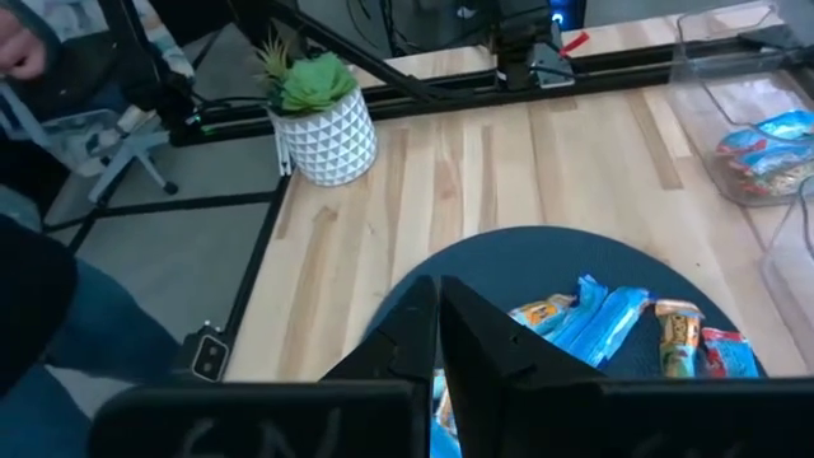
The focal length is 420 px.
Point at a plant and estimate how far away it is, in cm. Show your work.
Pixel: (309, 83)
Endpoints: (263, 73), (347, 94)
Size in the image = √((347 - 263)² + (94 - 73)²) = 87 px
True size ≈ 11.7 cm
Depth = focal length × true size / size in the image = 420 × 11.7 / 87 = 56.5 cm
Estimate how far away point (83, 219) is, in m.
2.13
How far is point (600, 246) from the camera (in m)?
0.46
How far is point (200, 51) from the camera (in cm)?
305.4
